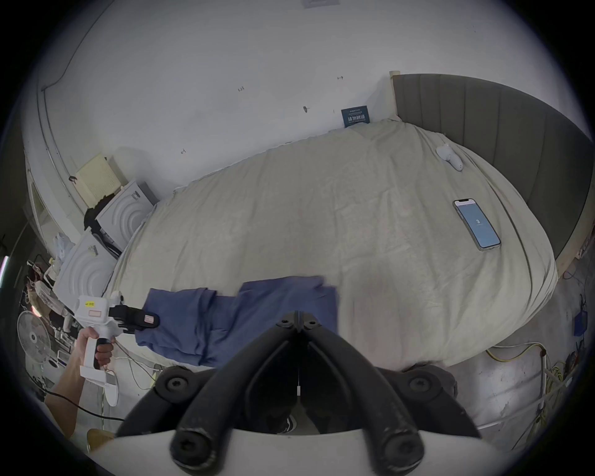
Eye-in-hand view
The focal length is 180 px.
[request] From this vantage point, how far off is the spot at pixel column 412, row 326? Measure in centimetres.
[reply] The distance from the camera to the spot at pixel column 412, row 326 is 20.5 centimetres.
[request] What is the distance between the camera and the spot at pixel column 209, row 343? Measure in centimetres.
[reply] Seen from the camera, the spot at pixel column 209, row 343 lies at a depth of 27.2 centimetres.
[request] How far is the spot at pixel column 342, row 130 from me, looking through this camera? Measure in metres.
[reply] From the viewpoint of this photo, the spot at pixel column 342, row 130 is 0.873 metres away.
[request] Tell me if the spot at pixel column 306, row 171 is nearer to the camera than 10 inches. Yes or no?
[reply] no
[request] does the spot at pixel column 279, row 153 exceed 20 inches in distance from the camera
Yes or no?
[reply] yes
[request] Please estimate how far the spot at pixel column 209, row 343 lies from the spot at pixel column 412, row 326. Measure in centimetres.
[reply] The straight-line distance between the spot at pixel column 209, row 343 and the spot at pixel column 412, row 326 is 35.3 centimetres.
